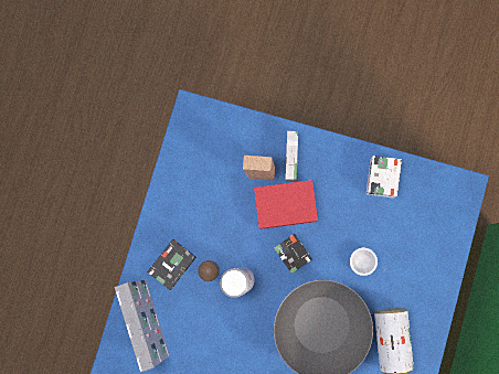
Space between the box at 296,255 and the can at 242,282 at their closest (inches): 2.6 inches
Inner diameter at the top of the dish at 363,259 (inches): 1.9 inches
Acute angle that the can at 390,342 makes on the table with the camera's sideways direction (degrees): 86°
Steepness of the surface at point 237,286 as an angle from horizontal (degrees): 1°
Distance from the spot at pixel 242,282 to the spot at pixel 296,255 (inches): 5.8 inches
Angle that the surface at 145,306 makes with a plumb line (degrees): 0°
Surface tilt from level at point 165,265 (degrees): 0°
